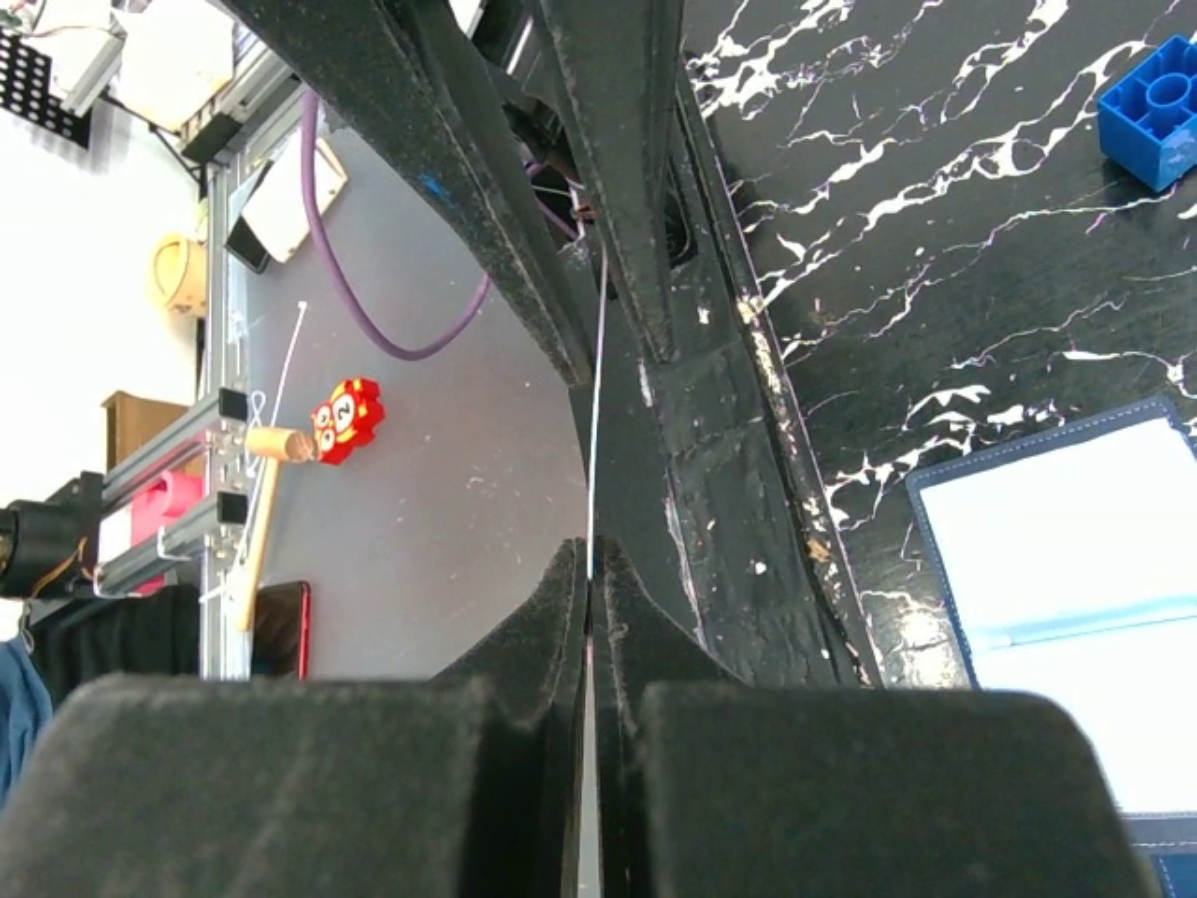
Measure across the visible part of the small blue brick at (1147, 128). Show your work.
Physical size ≈ 4.7 cm
Edges: (1147, 58), (1147, 184)
Size in pixels = 184 − 58 = 126 px
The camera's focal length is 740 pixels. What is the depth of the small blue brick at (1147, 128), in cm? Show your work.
Distance from the camera = focal length × physical size ÷ size in pixels = 740 × 4.7 ÷ 126 = 27.6 cm
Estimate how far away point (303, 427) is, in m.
0.66
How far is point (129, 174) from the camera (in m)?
2.45
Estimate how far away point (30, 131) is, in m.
2.22
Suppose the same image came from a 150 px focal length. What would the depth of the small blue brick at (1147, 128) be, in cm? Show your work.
Distance from the camera = focal length × physical size ÷ size in pixels = 150 × 4.7 ÷ 126 = 5.6 cm
